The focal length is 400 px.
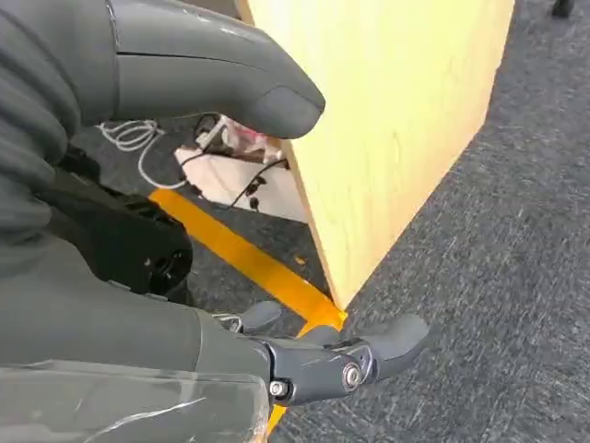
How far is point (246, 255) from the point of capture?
0.780 meters

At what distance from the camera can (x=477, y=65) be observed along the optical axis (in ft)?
2.156

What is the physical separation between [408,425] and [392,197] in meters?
0.334

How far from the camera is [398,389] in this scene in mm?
585

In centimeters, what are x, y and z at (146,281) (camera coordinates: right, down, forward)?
(-12.4, 5.1, 34.3)

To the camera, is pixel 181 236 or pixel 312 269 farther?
pixel 312 269

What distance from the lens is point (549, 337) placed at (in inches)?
22.84

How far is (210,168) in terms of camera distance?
778 mm

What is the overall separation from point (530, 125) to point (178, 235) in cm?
79.5

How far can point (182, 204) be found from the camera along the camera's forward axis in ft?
2.883

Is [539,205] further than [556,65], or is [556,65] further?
[556,65]

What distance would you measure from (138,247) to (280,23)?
0.669ft

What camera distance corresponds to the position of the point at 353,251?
59.6 centimetres

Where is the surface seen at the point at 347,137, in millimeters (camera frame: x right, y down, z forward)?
(59, -94, 442)

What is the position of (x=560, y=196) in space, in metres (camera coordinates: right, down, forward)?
(0.498, -0.048, 0.712)

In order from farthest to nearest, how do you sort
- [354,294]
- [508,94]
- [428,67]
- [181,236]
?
[508,94] → [354,294] → [428,67] → [181,236]

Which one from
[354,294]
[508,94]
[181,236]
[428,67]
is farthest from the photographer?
[508,94]

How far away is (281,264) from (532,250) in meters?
0.447

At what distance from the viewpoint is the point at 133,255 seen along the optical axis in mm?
319

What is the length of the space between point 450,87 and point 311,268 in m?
0.387

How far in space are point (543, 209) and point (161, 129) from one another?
0.882 m

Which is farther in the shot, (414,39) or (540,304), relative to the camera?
(540,304)

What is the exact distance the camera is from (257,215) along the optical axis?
0.826m
